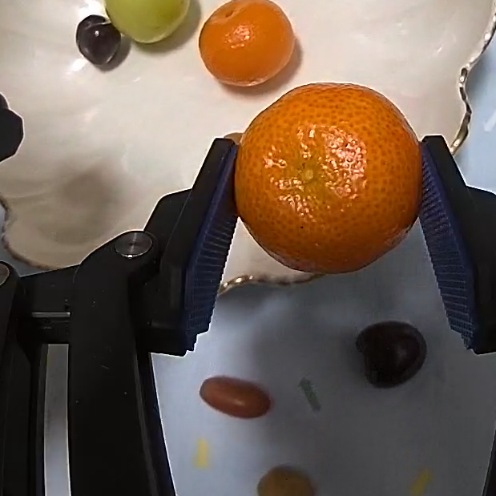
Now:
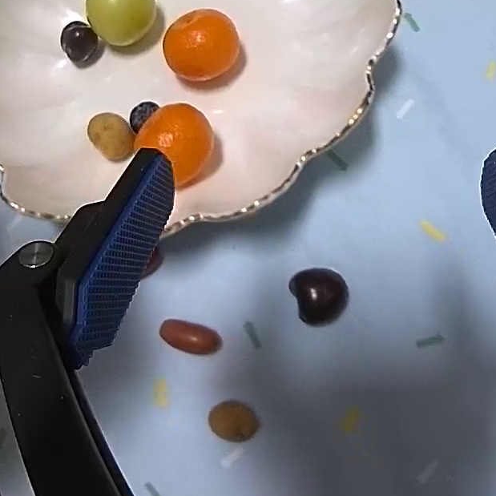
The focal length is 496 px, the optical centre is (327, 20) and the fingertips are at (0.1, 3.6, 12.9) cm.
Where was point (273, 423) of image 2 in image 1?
[332, 489]
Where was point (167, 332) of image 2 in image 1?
[209, 394]
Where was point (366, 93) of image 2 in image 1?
[462, 114]
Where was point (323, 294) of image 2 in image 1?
[397, 353]
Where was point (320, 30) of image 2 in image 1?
[392, 18]
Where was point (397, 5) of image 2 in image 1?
out of view
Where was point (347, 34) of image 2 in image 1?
[427, 26]
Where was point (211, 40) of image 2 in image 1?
[260, 36]
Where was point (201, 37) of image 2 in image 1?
[248, 33]
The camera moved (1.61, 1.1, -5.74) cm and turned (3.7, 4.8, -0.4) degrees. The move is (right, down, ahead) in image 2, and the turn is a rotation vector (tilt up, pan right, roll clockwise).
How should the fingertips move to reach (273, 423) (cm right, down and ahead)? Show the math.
Same point in image 1: (332, 489)
Lens distortion: too large to triangulate
Estimated depth ≈ 18.4 cm
Right of the camera ≈ -2.7 cm
Down from the camera ≈ 19.9 cm
Offset = (right, down, depth) − fingertips = (-2.7, 19.9, 18.4) − (0.1, 3.6, 12.9) = (-2.8, 16.3, 5.5) cm
Between the fingers? no
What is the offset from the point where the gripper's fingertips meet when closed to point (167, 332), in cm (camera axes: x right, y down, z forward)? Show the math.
Same point in image 1: (209, 394)
Lens distortion: too large to triangulate
Estimated depth ≈ 20.7 cm
Right of the camera ≈ -8.1 cm
Down from the camera ≈ 15.9 cm
Offset = (right, down, depth) − fingertips = (-8.1, 15.9, 20.7) − (0.1, 3.6, 12.9) = (-8.2, 12.3, 7.8) cm
Between the fingers? no
